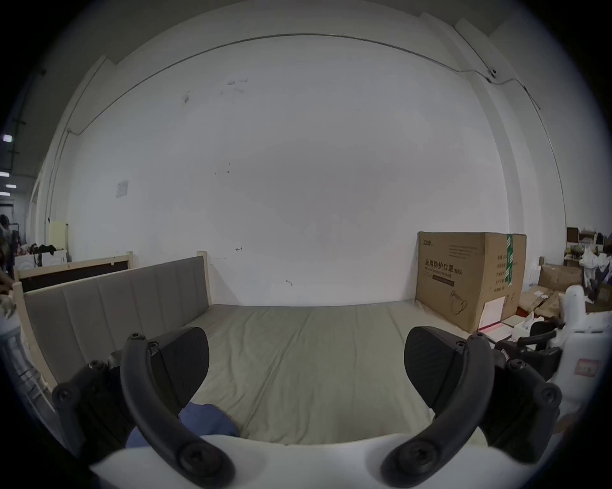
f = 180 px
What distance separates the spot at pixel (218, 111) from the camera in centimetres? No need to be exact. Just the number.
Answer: 111
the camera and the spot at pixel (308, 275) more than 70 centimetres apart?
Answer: Yes
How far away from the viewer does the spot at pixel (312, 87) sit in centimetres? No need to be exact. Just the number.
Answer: 109
